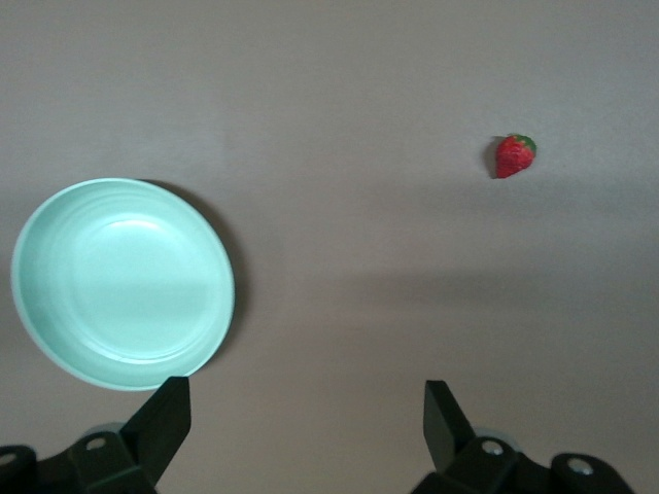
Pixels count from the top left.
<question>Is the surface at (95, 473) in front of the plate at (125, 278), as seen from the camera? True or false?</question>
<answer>True.</answer>
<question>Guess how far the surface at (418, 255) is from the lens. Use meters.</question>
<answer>Roughly 0.375 meters from the viewpoint.</answer>
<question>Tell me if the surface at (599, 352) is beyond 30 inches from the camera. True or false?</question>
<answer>False.</answer>
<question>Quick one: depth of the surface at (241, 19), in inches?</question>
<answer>Depth: 13.3 inches.</answer>
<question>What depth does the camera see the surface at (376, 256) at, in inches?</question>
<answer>14.8 inches from the camera.</answer>
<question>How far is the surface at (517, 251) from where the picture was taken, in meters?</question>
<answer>Looks like 0.374 meters.</answer>
